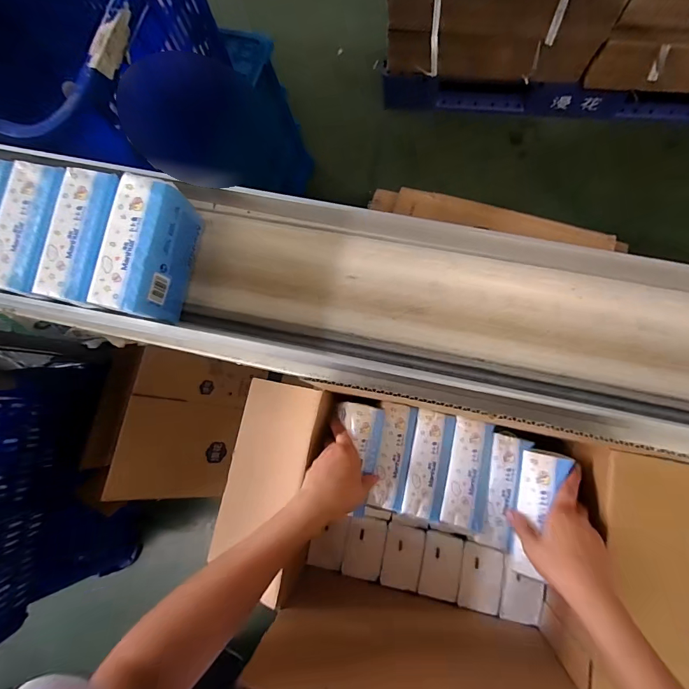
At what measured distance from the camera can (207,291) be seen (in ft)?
1.522

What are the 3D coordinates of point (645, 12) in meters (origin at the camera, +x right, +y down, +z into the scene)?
(0.733, -0.809, 0.937)

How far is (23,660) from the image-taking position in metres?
0.915

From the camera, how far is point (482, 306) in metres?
0.432

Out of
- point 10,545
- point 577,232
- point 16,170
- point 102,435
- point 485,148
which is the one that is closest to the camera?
point 16,170

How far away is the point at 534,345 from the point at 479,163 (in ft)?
3.743

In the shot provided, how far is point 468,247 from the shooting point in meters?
0.438

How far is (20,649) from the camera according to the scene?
2.969 feet

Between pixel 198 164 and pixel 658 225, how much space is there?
222.8 centimetres

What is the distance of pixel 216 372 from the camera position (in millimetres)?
1028

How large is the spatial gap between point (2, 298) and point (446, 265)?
0.499 metres

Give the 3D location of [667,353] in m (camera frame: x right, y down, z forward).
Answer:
(0.348, 0.010, 0.414)

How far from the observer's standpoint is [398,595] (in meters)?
0.553

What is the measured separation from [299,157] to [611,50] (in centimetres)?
91.1

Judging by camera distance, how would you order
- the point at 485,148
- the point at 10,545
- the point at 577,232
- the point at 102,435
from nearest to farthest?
1. the point at 577,232
2. the point at 10,545
3. the point at 102,435
4. the point at 485,148

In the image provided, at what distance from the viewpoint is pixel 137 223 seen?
392 millimetres

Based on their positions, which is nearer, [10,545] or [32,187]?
[32,187]

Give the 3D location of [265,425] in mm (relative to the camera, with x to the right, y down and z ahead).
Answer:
(-113, 115, 550)

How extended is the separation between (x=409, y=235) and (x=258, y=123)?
0.752m

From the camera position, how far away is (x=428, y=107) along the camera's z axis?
4.357 feet

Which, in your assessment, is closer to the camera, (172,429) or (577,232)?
(577,232)

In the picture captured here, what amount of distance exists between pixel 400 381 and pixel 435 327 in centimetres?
7.4

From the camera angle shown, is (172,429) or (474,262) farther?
(172,429)
